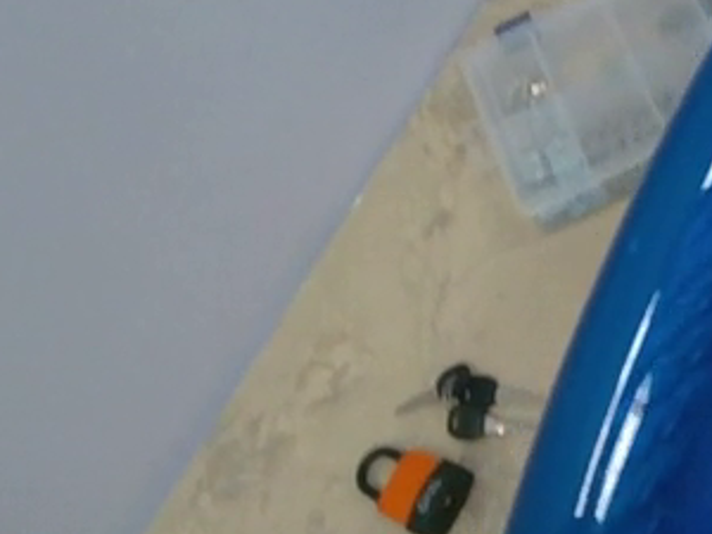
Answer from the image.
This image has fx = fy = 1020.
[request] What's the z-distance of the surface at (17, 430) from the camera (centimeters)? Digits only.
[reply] 61.4
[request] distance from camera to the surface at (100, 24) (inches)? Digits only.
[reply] 22.9
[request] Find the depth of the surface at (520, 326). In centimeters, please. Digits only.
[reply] 62.0
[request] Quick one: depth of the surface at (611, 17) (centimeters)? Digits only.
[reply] 65.1
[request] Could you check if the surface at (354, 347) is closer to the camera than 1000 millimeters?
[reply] Yes.
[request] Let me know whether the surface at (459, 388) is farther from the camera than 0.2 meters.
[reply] Yes.
